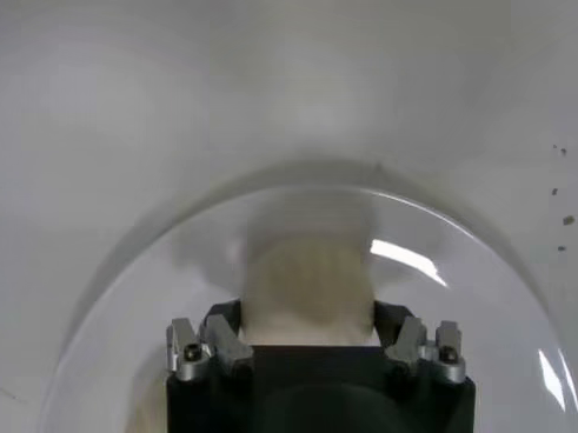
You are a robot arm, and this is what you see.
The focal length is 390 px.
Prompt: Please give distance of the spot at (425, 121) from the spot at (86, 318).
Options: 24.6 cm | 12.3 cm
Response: 24.6 cm

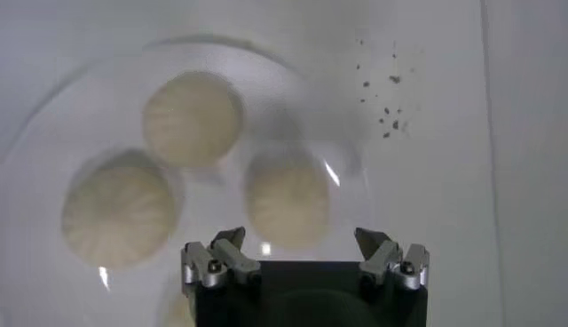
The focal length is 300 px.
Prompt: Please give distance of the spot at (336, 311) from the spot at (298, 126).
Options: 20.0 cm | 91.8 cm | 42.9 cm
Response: 20.0 cm

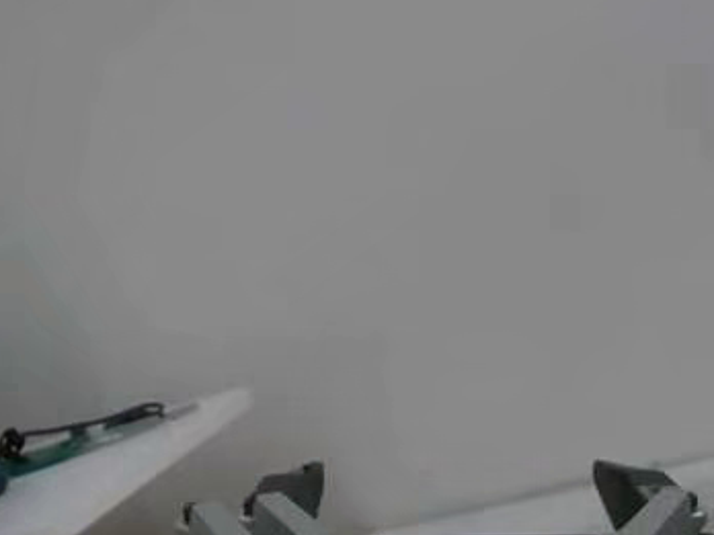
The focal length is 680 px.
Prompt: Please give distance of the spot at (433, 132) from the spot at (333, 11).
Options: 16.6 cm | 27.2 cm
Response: 16.6 cm

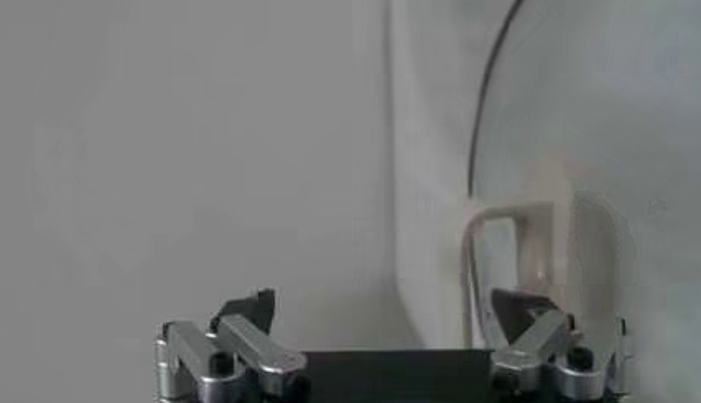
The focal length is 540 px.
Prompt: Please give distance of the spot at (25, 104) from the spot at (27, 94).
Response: 1.0 cm

